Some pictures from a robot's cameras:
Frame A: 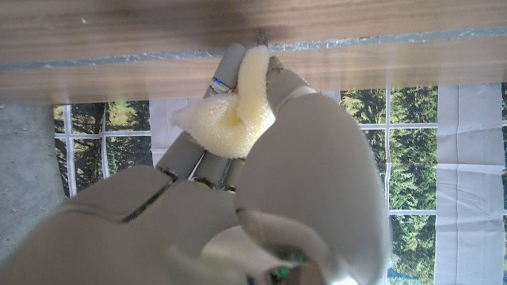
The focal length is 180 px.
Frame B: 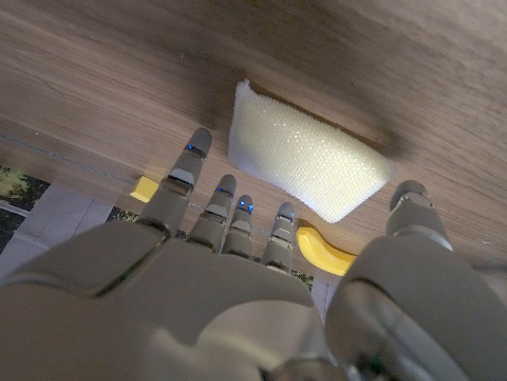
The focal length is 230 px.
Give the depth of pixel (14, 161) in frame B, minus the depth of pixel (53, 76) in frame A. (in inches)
11.2 inches
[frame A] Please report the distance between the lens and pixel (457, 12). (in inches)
about 5.2 inches
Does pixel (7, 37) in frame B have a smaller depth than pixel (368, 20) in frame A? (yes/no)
no
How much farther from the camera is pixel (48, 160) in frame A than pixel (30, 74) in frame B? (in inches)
10.4 inches
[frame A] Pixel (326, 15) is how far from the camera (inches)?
about 5.1 inches
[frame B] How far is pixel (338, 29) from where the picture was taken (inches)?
about 3.9 inches
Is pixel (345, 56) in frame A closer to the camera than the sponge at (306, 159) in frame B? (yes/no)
no
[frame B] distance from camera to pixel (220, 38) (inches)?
about 4.8 inches
